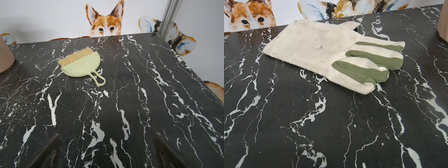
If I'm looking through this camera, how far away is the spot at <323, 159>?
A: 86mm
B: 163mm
B
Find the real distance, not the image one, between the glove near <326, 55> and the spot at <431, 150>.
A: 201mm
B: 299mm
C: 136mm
A
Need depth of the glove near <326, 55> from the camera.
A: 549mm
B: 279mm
B
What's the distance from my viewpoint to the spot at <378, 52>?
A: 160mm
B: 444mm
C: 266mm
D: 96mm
C
